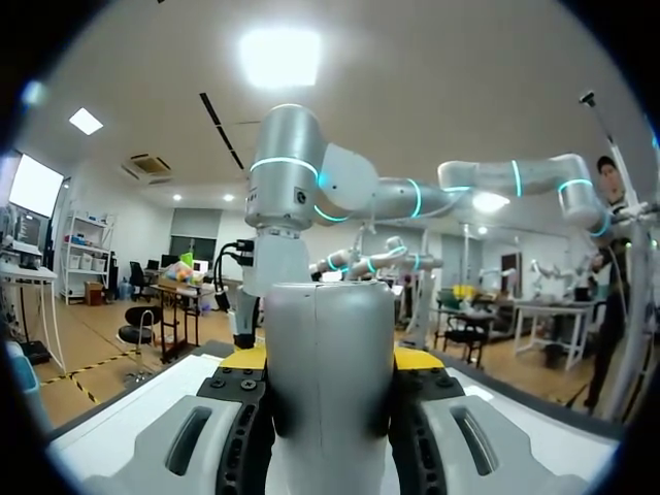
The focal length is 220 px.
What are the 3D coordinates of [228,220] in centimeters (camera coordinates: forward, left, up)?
(460.0, 247.1, 81.3)

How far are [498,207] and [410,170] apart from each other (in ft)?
7.507

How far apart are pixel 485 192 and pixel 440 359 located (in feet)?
1.541

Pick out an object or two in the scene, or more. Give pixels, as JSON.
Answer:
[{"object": "probe", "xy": [330, 341]}, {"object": "whiteboard", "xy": [135, 407]}]

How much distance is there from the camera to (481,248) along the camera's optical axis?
453.5 cm

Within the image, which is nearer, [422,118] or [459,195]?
[459,195]

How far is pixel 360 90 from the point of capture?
5.213ft

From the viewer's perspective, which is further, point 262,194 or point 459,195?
point 459,195

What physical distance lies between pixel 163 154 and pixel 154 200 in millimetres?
2358

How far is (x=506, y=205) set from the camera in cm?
331.1

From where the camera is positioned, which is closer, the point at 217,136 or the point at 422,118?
the point at 422,118

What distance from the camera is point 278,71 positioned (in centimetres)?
128.6

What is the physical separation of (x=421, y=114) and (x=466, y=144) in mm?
775

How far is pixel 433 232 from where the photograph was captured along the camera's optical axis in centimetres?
540.8

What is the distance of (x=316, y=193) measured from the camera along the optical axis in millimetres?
291

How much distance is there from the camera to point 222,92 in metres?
1.487

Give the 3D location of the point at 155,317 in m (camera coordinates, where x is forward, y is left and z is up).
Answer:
(1.074, 1.231, -0.424)

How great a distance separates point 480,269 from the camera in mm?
4433
